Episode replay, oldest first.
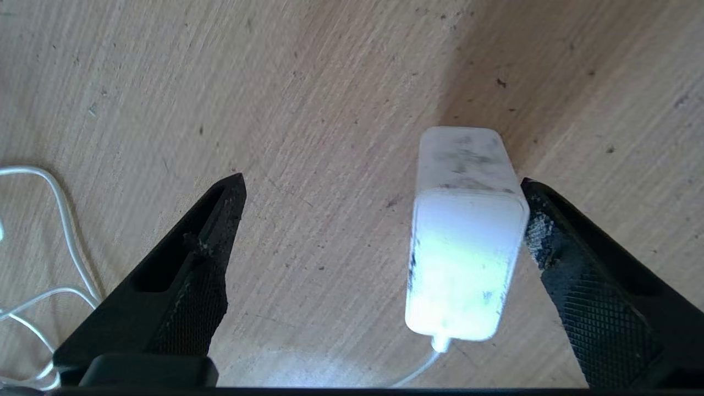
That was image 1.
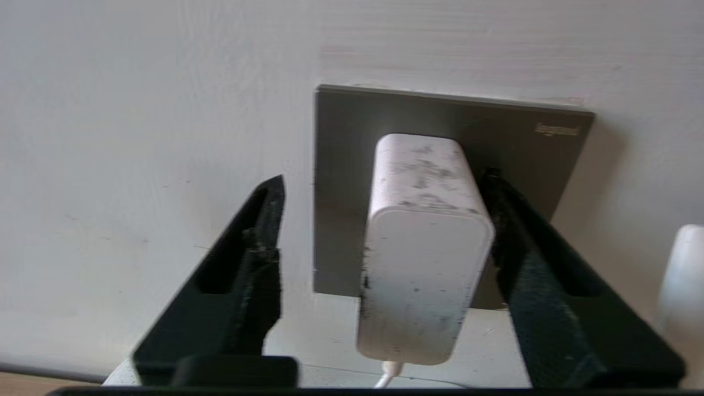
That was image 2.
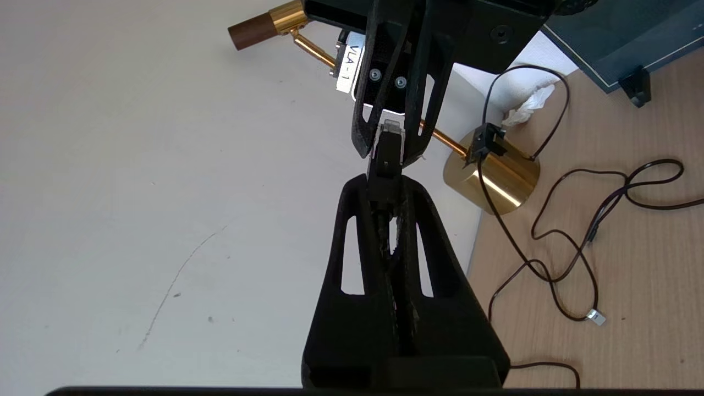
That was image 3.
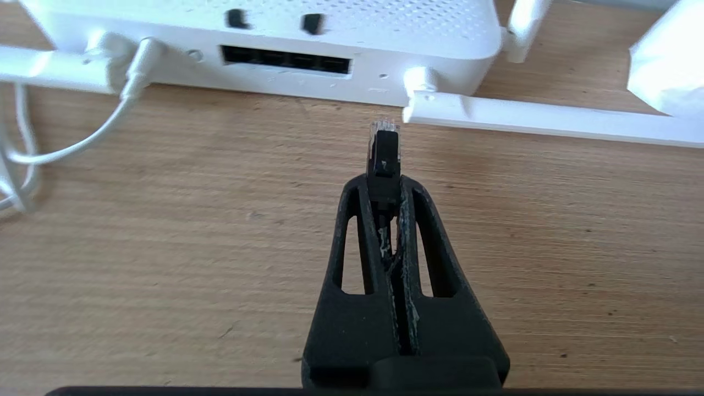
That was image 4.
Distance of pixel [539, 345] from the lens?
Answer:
Looks like 132 mm.
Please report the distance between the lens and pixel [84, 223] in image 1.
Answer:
It's about 176 mm away.
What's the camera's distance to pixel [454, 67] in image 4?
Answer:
Around 153 mm.
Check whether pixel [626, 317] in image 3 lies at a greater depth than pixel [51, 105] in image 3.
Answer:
no
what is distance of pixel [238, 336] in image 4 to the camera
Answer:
About 122 mm.
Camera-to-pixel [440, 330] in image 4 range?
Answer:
It's about 72 mm away.
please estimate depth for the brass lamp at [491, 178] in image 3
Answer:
The camera is 546 mm from the brass lamp at [491, 178] in image 3.
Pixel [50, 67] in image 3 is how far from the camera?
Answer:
Close to 439 mm.
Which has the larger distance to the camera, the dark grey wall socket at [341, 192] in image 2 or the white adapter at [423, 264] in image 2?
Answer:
The more distant is the dark grey wall socket.
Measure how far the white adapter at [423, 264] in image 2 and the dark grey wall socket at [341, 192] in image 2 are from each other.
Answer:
approx 51 mm
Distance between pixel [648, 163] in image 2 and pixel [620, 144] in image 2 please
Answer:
Roughly 14 mm in a straight line.
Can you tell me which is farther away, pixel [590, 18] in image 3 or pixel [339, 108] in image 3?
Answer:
That would be pixel [339, 108] in image 3.
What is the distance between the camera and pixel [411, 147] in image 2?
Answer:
The camera is 108 mm from pixel [411, 147] in image 2.
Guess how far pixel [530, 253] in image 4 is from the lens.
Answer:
Maybe 150 mm.
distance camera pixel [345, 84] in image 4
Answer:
The depth is 160 mm.
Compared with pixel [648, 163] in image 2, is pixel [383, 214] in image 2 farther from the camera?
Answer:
no
